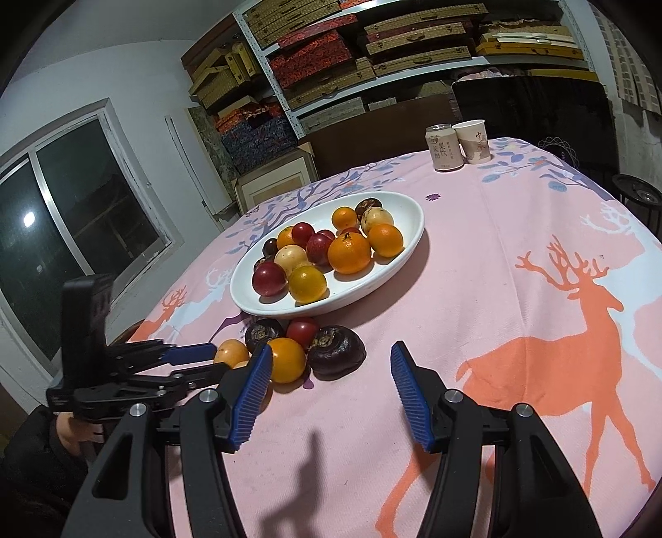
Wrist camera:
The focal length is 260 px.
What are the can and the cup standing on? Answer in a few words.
A table with a pink patterned tablecloth

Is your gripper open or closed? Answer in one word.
Open

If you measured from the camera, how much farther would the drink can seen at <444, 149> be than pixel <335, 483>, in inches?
11.3 inches

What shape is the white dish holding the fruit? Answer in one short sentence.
The white dish is oval.

